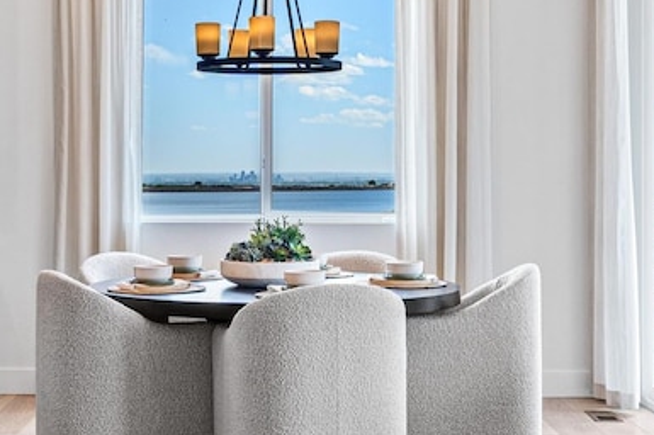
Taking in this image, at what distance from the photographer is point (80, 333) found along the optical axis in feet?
13.2

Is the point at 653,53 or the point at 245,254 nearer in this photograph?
the point at 245,254

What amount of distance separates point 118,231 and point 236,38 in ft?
6.41

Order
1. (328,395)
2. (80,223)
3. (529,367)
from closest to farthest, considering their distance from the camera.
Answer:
(328,395)
(529,367)
(80,223)

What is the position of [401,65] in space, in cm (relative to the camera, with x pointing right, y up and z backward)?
(38, 79, -601)

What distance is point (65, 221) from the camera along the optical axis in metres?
5.90

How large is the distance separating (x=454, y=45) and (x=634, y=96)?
93 centimetres

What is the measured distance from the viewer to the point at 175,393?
13.6 ft

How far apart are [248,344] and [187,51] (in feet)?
9.44

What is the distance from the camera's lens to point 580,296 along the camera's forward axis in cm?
622

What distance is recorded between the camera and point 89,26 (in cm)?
590

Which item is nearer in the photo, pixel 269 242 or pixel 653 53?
pixel 269 242

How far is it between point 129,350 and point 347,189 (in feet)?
7.95

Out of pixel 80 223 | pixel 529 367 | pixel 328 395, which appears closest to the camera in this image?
pixel 328 395

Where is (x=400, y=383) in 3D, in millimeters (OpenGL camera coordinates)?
(239, -545, -3861)

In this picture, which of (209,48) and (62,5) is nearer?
(209,48)

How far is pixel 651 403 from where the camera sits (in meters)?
5.84

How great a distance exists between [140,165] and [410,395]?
2.26 m

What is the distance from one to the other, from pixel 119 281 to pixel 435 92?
81.8 inches

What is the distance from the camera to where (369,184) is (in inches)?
247

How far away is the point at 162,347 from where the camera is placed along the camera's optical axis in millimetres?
4125

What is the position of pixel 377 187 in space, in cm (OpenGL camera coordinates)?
(27, 16, -627)

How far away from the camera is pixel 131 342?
13.4 feet
